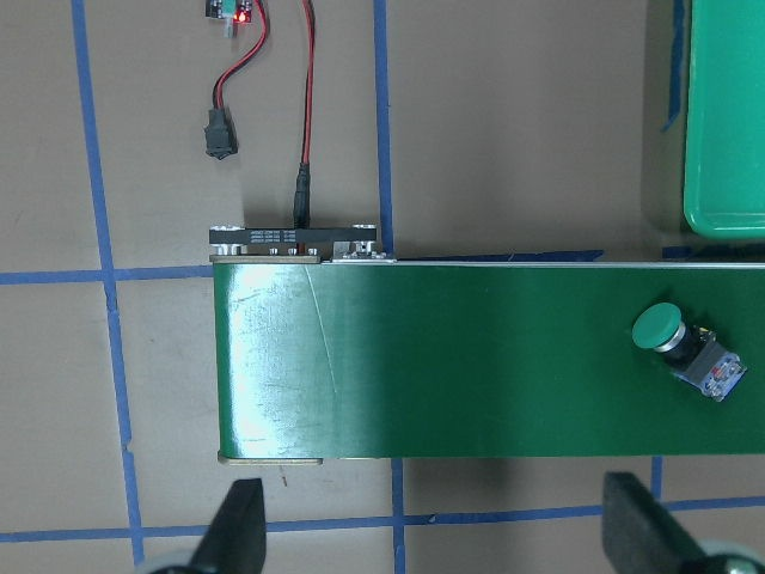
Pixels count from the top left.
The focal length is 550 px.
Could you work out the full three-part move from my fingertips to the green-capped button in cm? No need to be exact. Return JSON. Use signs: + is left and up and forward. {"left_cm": -18, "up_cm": 0, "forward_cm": 25}
